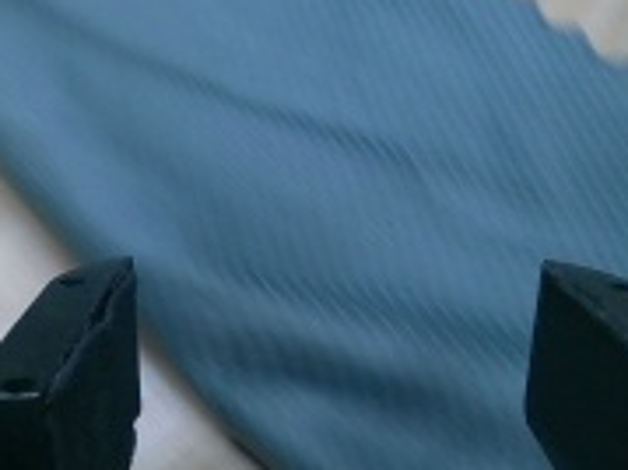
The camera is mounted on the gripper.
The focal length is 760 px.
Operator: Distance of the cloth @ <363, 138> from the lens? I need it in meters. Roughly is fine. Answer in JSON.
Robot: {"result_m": 0.16}
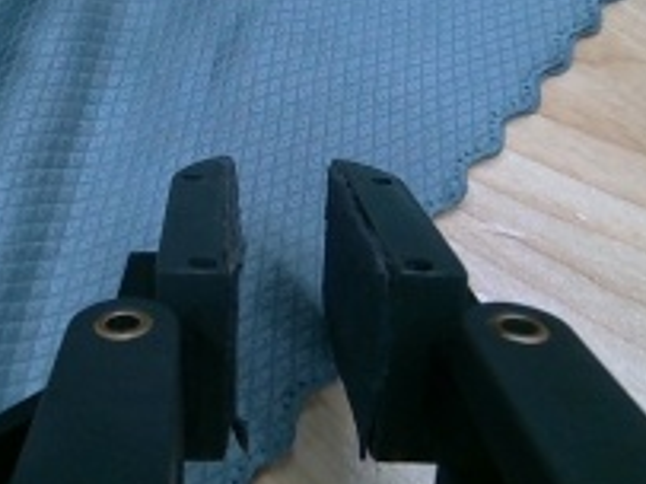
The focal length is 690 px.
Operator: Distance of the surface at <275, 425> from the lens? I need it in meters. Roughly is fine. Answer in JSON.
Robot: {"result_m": 0.11}
